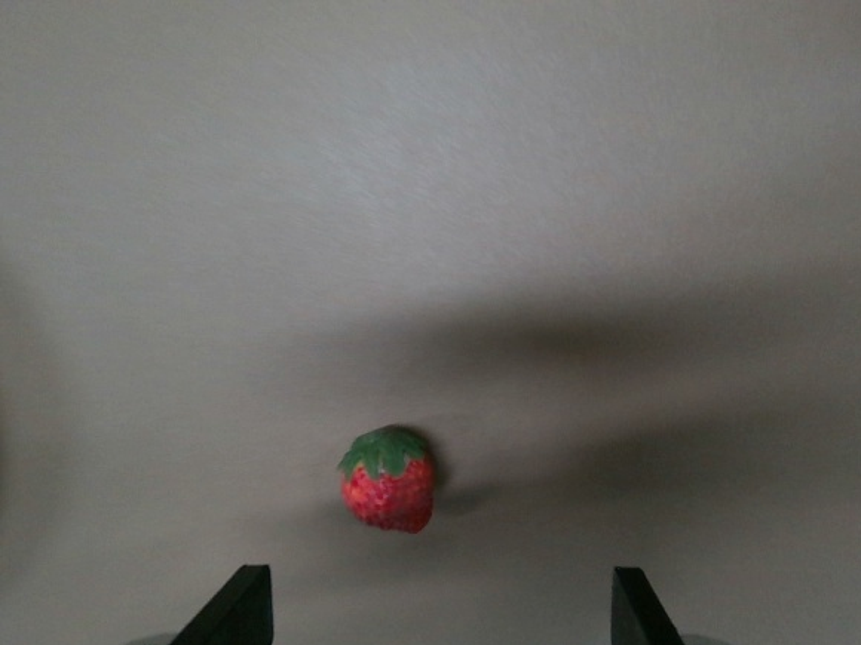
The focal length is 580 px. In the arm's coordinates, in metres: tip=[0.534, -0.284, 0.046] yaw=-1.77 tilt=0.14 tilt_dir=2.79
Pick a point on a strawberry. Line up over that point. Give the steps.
Strawberry: at (388, 467)
Spot straight below the gripper: (454, 498)
Gap right in the image ≈ -0.020 m
Gap up in the image ≈ 0.020 m
Image right, in the arm's axes = (cos(yaw), sin(yaw)) = (cos(-1.77), sin(-1.77)) = (-0.198, -0.980)
Image up, in the arm's axes = (-sin(yaw), cos(yaw)) = (0.980, -0.198)
Move = gap right · image right + gap up · image up = -0.020 · (-0.198, -0.980) + 0.020 · (0.980, -0.198) = (0.024, 0.016) m
Target = tip + move = (0.534, -0.284) + (0.024, 0.016) = (0.558, -0.268) m
Length of the move = √(0.024² + 0.016²) = 0.029 m
Lined up already (within 0.02 m)? 0.029 ≥ 0.02, so no
